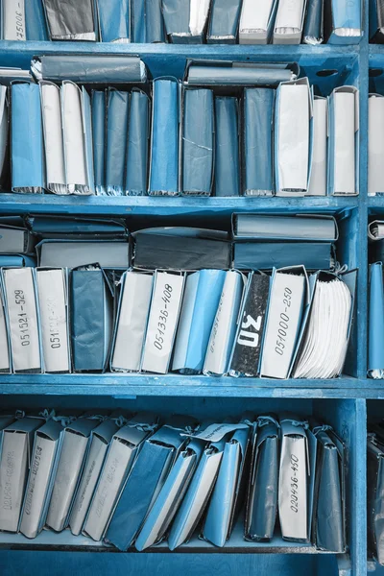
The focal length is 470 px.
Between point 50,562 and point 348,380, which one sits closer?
point 348,380

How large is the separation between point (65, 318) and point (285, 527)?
75cm

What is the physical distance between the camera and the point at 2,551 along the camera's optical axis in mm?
1533

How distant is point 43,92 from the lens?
1142 millimetres

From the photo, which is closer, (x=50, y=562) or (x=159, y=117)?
(x=159, y=117)

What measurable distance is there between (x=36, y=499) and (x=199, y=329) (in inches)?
23.8

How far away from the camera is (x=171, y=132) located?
1161 millimetres

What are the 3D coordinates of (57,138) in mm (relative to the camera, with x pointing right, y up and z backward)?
(-326, 361, -1145)

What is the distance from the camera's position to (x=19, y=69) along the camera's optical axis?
1.16 meters

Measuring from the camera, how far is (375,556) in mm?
1168

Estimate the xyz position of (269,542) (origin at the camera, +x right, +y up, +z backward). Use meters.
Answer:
(0.19, -0.64, -1.19)

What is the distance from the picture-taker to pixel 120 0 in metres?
1.15

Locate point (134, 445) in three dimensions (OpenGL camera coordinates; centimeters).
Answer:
(-14, -40, -119)

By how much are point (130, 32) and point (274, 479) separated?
3.85 ft

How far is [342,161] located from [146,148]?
0.49 m

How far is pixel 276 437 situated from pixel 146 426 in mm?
368

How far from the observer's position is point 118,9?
3.79 feet

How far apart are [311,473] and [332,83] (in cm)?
105

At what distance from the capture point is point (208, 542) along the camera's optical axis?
1.21m

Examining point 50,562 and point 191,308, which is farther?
point 50,562

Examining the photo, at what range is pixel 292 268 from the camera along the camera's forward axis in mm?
1143
